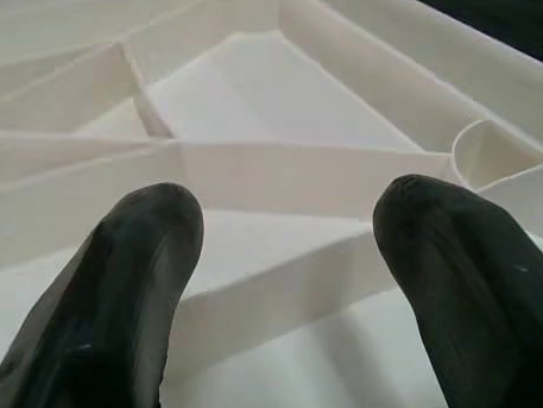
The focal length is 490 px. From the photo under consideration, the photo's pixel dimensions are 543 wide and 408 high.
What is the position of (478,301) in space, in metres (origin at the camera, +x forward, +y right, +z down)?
(0.067, 0.028, 0.013)

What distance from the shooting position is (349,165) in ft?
0.57

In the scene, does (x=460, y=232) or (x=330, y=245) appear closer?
(x=460, y=232)

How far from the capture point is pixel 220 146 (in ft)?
0.56

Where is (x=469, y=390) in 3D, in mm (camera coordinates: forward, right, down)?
(70, 28, 26)

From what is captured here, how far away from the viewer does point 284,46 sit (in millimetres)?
280

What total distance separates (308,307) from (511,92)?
0.488 ft

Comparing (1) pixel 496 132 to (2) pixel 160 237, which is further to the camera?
(1) pixel 496 132

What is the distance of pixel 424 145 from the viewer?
0.694 ft

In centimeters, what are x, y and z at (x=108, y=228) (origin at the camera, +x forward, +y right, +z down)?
(7.3, -2.5, 0.4)

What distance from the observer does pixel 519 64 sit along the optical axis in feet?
0.71

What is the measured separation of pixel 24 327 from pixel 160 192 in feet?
0.12

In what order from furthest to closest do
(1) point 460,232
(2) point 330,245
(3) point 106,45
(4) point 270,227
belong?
(3) point 106,45
(4) point 270,227
(2) point 330,245
(1) point 460,232

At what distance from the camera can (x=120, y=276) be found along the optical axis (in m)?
0.06

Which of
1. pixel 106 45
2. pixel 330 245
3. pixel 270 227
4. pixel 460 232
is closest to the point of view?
pixel 460 232

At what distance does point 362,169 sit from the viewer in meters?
0.17

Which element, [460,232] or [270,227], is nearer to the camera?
[460,232]

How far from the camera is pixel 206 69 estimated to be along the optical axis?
257 millimetres

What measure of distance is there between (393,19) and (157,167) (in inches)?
6.93

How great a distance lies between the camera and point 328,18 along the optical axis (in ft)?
0.87

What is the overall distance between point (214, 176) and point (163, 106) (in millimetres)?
73

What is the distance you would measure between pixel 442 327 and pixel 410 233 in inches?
0.74

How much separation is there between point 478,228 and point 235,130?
15.6cm
